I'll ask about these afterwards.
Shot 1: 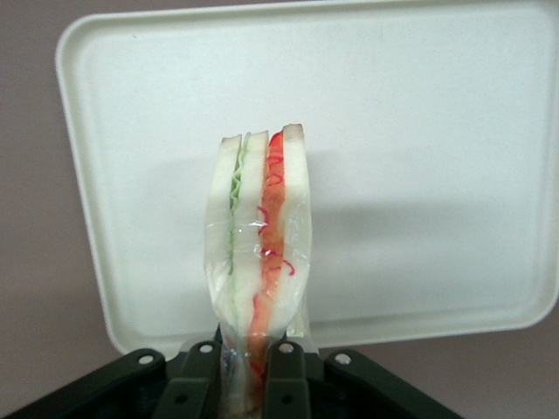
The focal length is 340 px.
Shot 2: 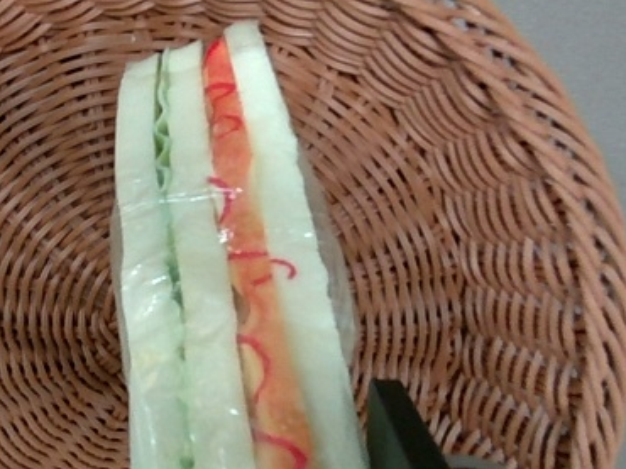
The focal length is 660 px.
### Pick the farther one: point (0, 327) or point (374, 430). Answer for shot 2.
Point (0, 327)

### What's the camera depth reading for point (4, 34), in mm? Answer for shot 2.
~204 millimetres

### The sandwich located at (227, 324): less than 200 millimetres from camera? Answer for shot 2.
Yes

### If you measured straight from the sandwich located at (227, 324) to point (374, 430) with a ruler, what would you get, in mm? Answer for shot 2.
~38 millimetres

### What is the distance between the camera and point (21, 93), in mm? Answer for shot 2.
~217 millimetres

